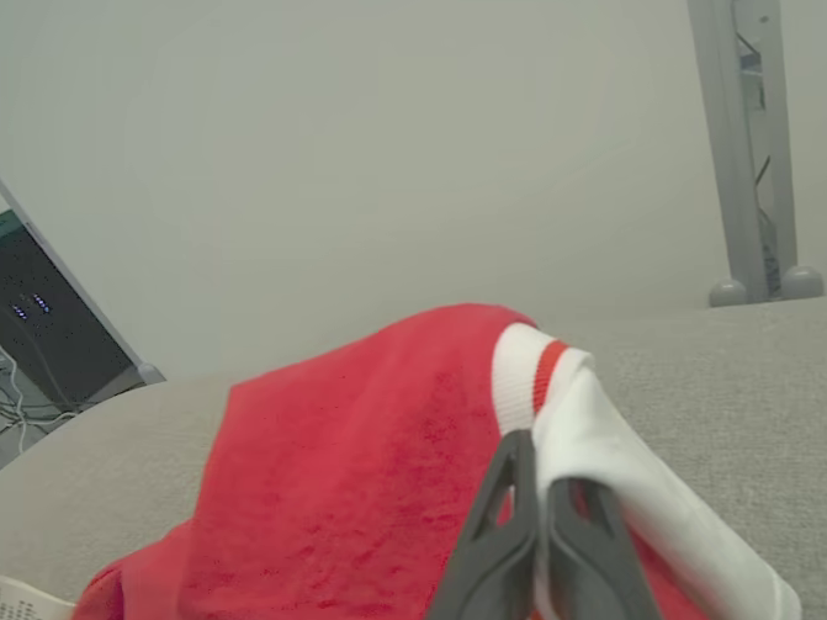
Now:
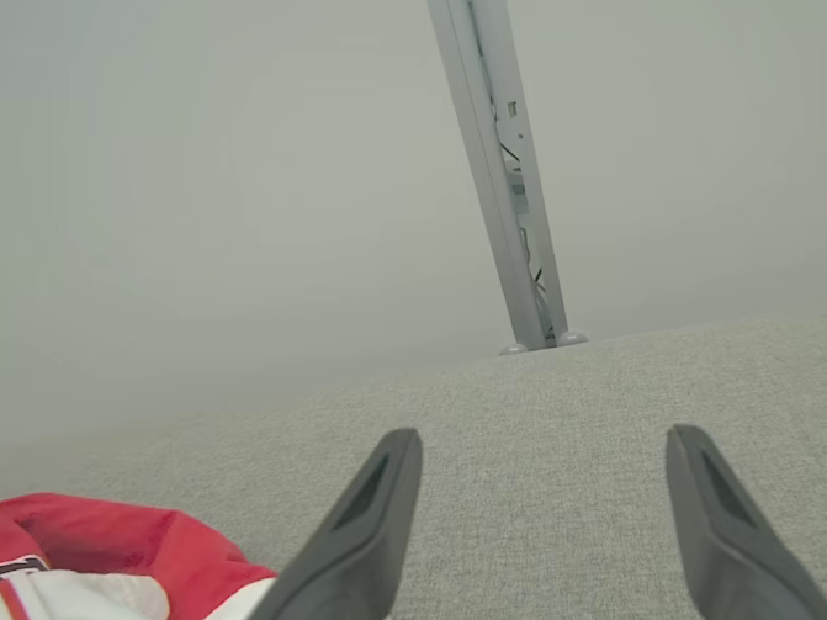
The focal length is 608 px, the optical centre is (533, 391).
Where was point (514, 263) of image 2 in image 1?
[739, 181]
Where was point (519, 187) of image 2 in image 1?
[756, 87]
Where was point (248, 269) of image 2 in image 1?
[442, 192]
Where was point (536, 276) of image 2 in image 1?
[765, 198]
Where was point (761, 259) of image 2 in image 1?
out of view
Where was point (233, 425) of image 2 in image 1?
hidden
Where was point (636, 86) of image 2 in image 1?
out of view
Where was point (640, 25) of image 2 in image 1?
out of view
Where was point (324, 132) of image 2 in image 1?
[527, 30]
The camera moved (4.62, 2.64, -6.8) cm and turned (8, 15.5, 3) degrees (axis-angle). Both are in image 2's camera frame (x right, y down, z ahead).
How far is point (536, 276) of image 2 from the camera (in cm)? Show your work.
Same point in image 1: (765, 198)
Lens distortion: small
With the camera's turn undone = (765, 198) rotated by (-8, -15.5, -3) degrees = (579, 290)
Shift in x = 579 - 536 = 43 px
Pixels from centre = 579 - 533 = 46 px
Depth = (focal length · move right - pixels from centre · move ahead) / shift = (608 · 4.62 - 46 · (-6.8)) / 43 = (2808.96 - (-312.8)) / 43 = 3121.76 / 43 = 72.6 cm
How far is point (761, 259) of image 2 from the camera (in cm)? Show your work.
Same point in image 1: out of view, so can't triangulate
Estimated depth ≈ 68.3 cm
